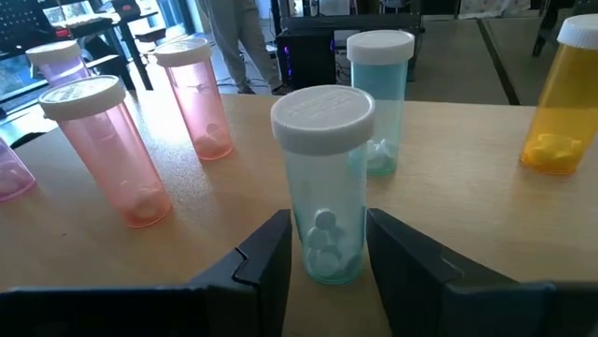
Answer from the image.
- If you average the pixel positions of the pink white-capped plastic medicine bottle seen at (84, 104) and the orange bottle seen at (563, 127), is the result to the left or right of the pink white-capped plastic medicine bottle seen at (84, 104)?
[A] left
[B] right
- [B] right
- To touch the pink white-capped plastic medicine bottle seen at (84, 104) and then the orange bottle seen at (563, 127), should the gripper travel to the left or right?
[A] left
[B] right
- [B] right
